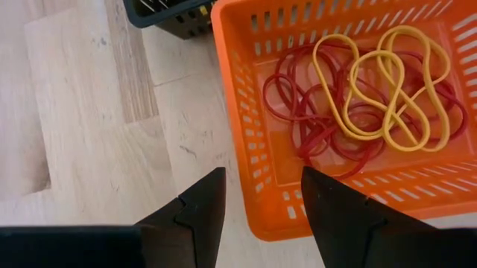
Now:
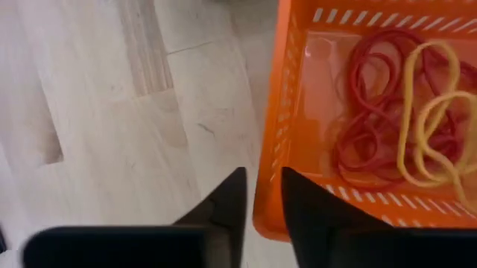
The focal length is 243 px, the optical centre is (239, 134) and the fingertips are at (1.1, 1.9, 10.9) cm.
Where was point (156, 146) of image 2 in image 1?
[140, 169]
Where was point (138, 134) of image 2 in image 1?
[124, 158]
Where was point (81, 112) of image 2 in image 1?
[73, 140]
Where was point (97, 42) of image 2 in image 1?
[92, 79]
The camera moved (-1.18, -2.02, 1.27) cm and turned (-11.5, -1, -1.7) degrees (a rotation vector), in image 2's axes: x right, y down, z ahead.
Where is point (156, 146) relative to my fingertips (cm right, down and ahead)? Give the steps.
Match in image 1: (140, 169)
Lens distortion: small
Corrected for the turn = (140, 169) rotated by (11.5, 1, 1.7) degrees = (145, 117)
Parallax in y = 117 - 146 = -29 px
Pixels from centre = 117 - 134 = -17 px
Depth = (focal length × move down - pixels from centre × move ahead) / parallax = (243 × (-2.02) - (-17) × 1.27) / (-29) = (-490.86 - (-21.59)) / (-29) = -469.27 / (-29) = 16.2 cm
Right of the camera = (x - centre x) × depth / focal length = (156 - 239) × 16.2 / 243 = -5.5 cm
Down from the camera = (y - centre y) × depth / focal length = (146 - 134) × 16.2 / 243 = 0.8 cm
From the fingertips = (right, down, depth) - fingertips = (-5.5, 0.8, 16.2) - (1.1, 1.9, 10.9) = (-6.6, -1.1, 5.3) cm
Would the fingertips close on that exact spot? no
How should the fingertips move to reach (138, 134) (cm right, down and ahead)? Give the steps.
Match in image 1: (124, 158)
Lens distortion: small
Corrected for the turn = (124, 158) rotated by (11.5, 1, 1.7) degrees = (129, 106)
Parallax in y = 106 - 134 = -28 px
Pixels from centre = 106 - 134 = -28 px
Depth = (focal length × move down - pixels from centre × move ahead) / parallax = (243 × (-2.02) - (-28) × 1.27) / (-28) = (-490.86 - (-35.56)) / (-28) = -455.3 / (-28) = 16.3 cm
Right of the camera = (x - centre x) × depth / focal length = (138 - 239) × 16.3 / 243 = -6.8 cm
Down from the camera = (y - centre y) × depth / focal length = (134 - 134) × 16.3 / 243 = 0.0 cm
From the fingertips = (right, down, depth) - fingertips = (-6.8, 0.0, 16.3) - (1.1, 1.9, 10.9) = (-7.9, -1.9, 5.4) cm
Would the fingertips close on that exact spot? no
